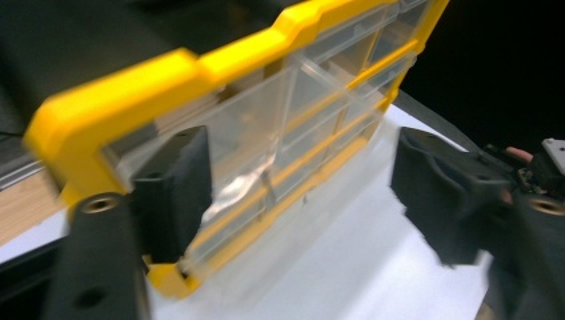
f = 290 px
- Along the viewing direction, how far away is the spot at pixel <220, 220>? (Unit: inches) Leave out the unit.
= 11.3
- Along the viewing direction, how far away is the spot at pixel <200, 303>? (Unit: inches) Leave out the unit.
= 13.9
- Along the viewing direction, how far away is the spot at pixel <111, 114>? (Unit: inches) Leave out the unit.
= 4.7
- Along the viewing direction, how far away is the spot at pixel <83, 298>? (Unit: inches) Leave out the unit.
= 2.0
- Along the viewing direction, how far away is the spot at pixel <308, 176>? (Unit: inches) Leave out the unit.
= 17.3
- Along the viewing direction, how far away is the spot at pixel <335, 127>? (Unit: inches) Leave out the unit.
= 13.9
